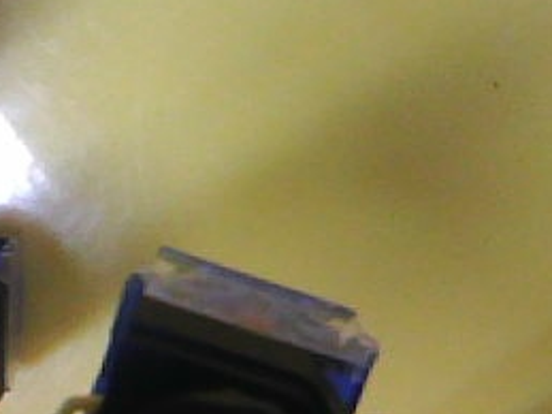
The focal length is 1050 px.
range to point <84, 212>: 26.2 cm
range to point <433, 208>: 27.2 cm
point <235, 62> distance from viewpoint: 26.3 cm
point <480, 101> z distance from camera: 27.1 cm
